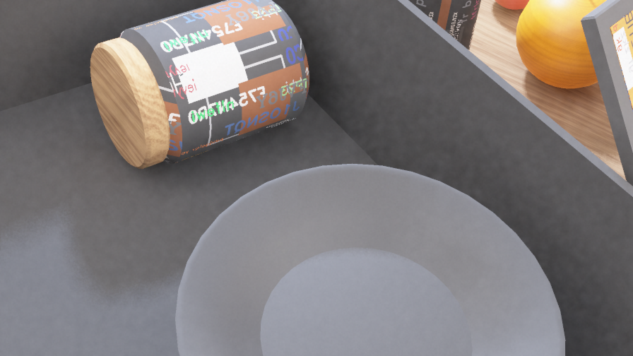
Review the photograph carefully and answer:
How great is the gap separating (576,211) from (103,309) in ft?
0.804

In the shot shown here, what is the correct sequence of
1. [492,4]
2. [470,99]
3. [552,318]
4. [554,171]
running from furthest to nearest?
[492,4] > [470,99] > [554,171] > [552,318]

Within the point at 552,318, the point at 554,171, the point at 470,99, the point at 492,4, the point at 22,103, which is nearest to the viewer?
the point at 552,318

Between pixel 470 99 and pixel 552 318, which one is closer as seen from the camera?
pixel 552 318

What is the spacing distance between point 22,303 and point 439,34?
0.258 m

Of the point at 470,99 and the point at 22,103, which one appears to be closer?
the point at 470,99

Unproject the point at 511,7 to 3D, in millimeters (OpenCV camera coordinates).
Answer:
(147, -129, 747)

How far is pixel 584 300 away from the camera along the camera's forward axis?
19.34 inches

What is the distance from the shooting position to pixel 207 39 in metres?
0.558

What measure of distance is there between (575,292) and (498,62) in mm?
255

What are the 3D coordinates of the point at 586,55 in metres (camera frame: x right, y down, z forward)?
(0.177, -0.080, 0.648)

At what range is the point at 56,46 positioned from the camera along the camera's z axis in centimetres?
61.3

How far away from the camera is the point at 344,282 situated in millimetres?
452

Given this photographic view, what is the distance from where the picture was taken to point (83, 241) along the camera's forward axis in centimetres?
54.8

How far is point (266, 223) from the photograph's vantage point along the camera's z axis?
45.5cm

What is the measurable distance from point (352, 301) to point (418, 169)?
15.1 cm

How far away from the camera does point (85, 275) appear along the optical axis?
53.0 centimetres

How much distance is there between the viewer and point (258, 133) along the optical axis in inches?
24.63

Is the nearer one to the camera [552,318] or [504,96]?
[552,318]

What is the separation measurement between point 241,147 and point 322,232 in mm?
165

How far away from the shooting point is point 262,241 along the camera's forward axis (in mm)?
451

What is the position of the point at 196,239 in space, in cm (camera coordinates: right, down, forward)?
(-6.7, 3.4, 55.6)

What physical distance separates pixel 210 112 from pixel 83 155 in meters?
0.094
